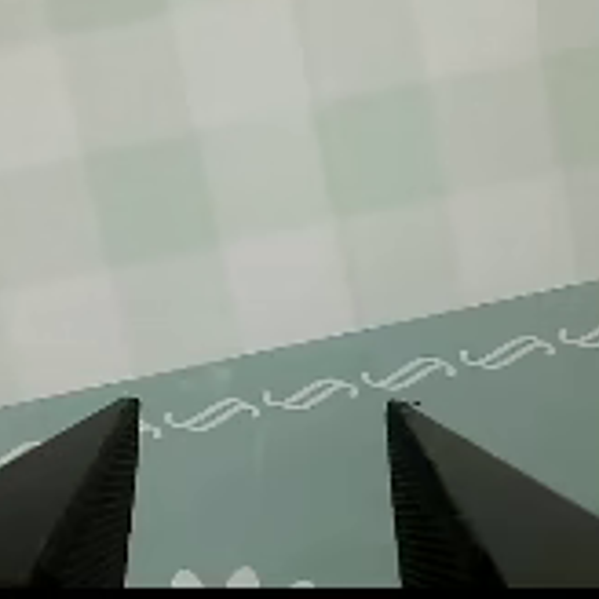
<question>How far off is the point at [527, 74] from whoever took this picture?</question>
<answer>29.7 centimeters</answer>
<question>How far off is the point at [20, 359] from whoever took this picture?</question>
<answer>30.5 centimeters</answer>
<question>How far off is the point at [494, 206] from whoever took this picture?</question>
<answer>30.3 centimeters</answer>
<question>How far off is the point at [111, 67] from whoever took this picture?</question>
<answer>29.2 centimeters</answer>
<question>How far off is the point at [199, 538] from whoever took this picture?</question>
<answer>31.5 centimeters</answer>
